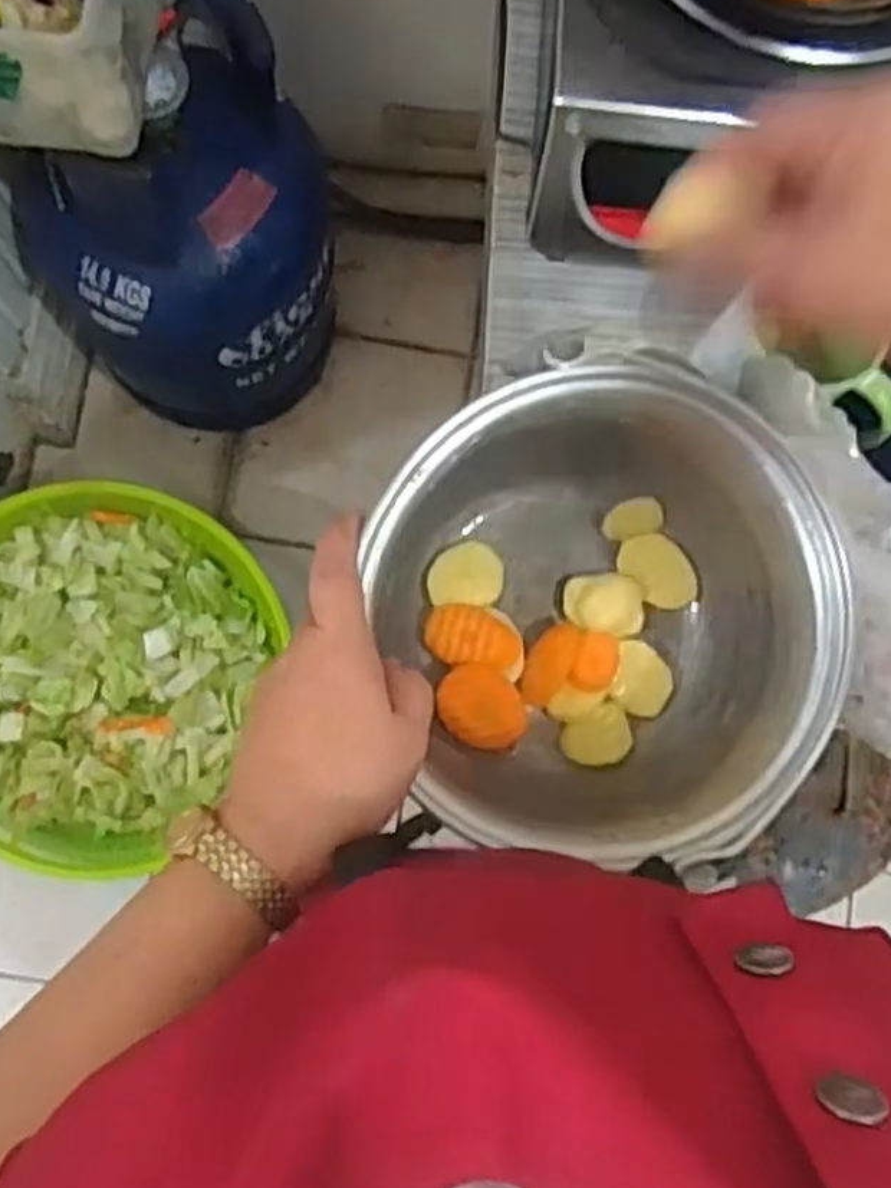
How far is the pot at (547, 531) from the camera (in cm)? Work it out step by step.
Edges: (604, 361), (604, 867)
True span ~ 25.5 cm
Span in pixels = 867 - 361 = 506 px
Focal length ~ 1000 px
Distance from the camera = focal length * true span / span in pixels = 1000 * 25.5 / 506 = 50.4 cm
